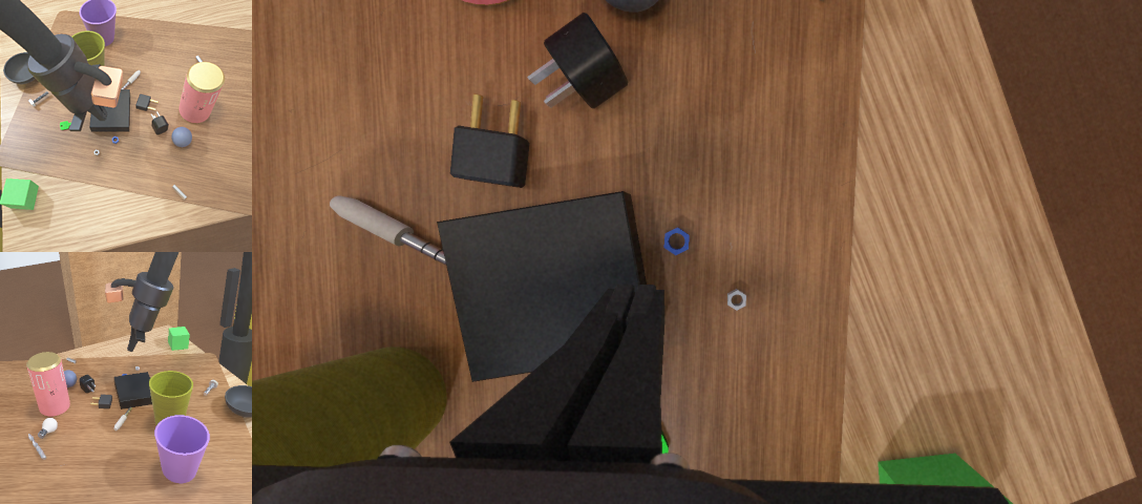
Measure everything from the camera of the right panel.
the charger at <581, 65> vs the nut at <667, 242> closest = charger
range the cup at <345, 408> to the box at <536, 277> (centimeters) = 8.6
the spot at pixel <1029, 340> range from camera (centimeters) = 20.4
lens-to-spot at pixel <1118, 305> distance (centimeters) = 111.5
